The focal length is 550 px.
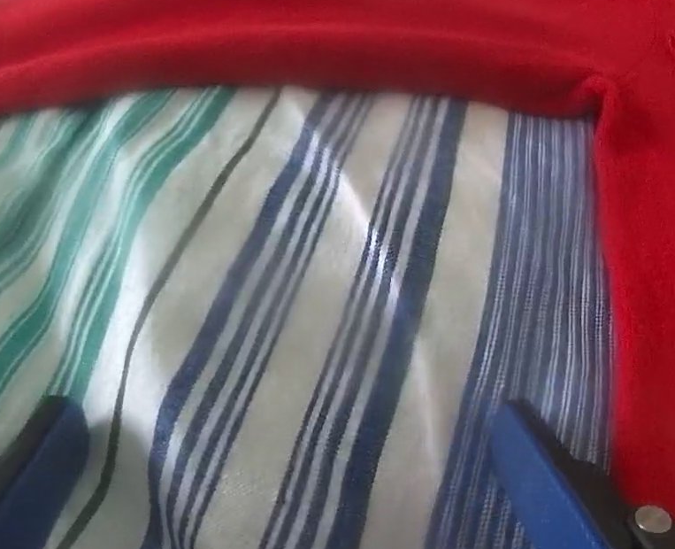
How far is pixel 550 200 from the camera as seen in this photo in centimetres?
14.8

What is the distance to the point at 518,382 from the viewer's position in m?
0.117

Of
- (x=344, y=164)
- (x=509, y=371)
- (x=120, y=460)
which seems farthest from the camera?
(x=344, y=164)

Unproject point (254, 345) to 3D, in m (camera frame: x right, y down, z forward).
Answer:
(-0.017, 0.015, 0.114)

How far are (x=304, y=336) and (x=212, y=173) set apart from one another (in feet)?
0.176

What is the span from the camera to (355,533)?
0.313 ft

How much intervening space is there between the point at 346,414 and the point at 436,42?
12.6 cm

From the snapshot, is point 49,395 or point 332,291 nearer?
point 49,395

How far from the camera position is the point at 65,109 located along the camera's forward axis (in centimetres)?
15.6

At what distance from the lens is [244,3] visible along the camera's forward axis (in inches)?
7.12

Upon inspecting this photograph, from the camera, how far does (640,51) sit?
18.7cm

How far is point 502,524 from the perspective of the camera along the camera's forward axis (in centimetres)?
10.0

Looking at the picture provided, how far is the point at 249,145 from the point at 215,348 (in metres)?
0.062

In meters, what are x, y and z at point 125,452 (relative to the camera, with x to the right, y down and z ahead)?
(-0.041, 0.036, 0.098)

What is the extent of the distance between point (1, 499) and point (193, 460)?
0.039m

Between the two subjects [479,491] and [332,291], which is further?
[332,291]

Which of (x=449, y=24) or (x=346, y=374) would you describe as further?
(x=449, y=24)

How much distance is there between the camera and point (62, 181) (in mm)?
139

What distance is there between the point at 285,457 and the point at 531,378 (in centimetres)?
5.7

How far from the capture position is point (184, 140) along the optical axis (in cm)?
14.8

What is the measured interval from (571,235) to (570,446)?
0.195 feet

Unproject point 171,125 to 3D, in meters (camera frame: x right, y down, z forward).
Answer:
(-0.048, -0.044, 0.151)

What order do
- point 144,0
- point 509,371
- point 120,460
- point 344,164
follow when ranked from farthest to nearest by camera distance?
1. point 144,0
2. point 344,164
3. point 509,371
4. point 120,460
